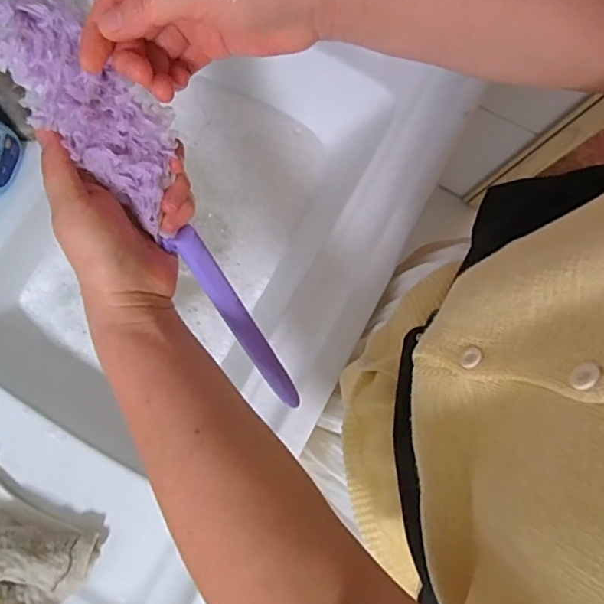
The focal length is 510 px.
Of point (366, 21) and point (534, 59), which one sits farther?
point (534, 59)

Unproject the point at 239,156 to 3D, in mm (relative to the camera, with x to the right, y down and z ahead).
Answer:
(-79, -184, 614)

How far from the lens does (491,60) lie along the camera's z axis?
295 millimetres

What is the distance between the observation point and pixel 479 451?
299 mm

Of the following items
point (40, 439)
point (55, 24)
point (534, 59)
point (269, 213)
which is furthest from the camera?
point (269, 213)

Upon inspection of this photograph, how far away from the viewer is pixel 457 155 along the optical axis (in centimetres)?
138.4

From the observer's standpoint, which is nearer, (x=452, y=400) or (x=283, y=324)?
(x=452, y=400)

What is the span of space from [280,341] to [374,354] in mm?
115

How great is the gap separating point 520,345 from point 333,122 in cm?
44.1

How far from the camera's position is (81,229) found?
0.271 m

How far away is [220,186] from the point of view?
0.609 m

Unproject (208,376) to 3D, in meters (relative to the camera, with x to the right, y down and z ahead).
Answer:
(-0.057, 0.043, 0.310)

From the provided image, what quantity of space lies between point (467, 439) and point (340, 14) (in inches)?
9.48

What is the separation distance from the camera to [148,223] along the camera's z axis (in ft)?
1.024

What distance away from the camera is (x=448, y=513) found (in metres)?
0.316

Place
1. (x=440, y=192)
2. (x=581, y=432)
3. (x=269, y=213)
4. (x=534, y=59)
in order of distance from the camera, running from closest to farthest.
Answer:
(x=581, y=432), (x=534, y=59), (x=269, y=213), (x=440, y=192)

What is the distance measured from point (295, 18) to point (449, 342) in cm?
20.0

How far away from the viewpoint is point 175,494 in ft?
0.894

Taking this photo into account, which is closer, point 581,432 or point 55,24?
point 581,432

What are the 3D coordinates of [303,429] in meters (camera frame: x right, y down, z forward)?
(-0.002, 0.107, 0.468)

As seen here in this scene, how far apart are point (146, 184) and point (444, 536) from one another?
0.266 meters

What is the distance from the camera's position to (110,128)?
0.929 feet
